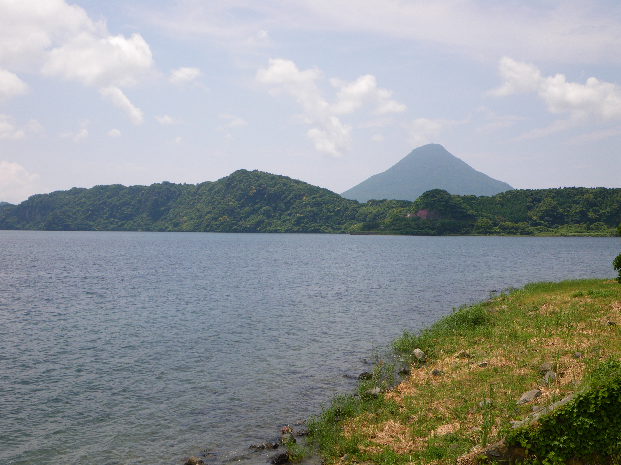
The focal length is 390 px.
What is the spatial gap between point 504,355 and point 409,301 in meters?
20.8

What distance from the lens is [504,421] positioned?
32.4ft

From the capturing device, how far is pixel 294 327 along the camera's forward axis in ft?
90.7

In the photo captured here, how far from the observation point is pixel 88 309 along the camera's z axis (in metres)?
33.5

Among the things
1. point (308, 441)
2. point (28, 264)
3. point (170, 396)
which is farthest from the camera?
point (28, 264)

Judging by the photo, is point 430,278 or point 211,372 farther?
point 430,278

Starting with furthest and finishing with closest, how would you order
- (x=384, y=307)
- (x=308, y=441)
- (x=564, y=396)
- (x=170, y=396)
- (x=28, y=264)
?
(x=28, y=264)
(x=384, y=307)
(x=170, y=396)
(x=308, y=441)
(x=564, y=396)

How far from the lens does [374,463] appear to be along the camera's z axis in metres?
10.1

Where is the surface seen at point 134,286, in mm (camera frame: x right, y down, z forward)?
(-21192, 6477, 47188)

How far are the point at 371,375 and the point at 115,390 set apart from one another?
11174 millimetres

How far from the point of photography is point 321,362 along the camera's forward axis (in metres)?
20.3

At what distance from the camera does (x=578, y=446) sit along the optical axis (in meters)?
7.41

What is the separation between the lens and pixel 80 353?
21750 mm

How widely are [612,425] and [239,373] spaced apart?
49.5 ft

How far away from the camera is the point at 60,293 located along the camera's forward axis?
4078cm

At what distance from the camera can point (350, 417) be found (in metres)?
13.5

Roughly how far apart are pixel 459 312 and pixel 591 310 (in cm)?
682

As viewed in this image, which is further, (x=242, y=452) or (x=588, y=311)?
(x=588, y=311)

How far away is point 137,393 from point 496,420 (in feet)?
45.8

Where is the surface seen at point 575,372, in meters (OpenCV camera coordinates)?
(8.30, 4.40, 12.28)

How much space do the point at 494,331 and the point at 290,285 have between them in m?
30.3

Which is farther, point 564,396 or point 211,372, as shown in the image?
point 211,372

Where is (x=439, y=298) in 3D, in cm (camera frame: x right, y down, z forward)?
(1263, 649, 3850)
